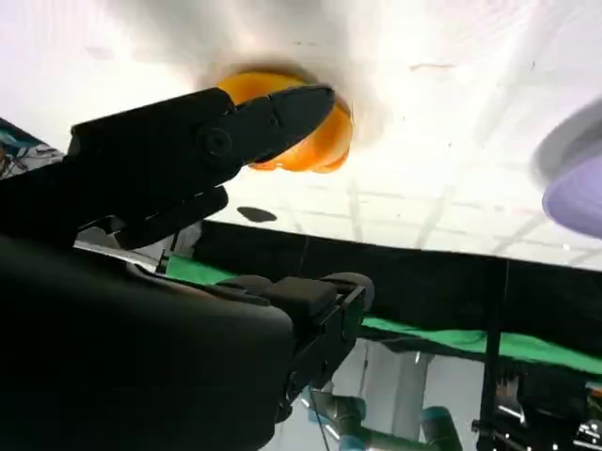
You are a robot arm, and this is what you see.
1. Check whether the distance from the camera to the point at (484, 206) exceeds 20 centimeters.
Yes.
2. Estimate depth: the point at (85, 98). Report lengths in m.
0.283
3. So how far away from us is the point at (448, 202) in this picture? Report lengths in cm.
34.9
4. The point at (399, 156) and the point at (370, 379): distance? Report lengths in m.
1.538
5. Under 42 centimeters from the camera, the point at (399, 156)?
Yes.
